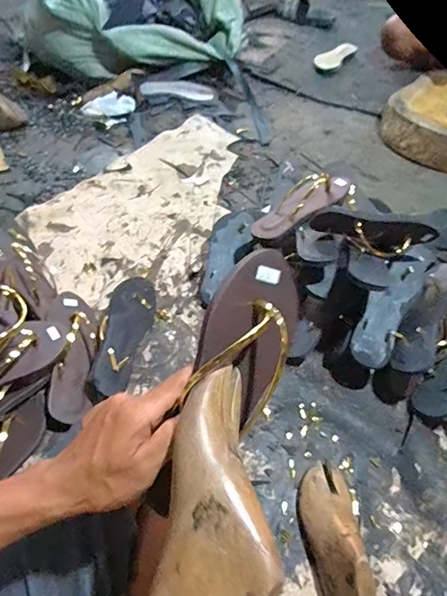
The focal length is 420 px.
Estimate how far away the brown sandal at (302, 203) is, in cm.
81.3
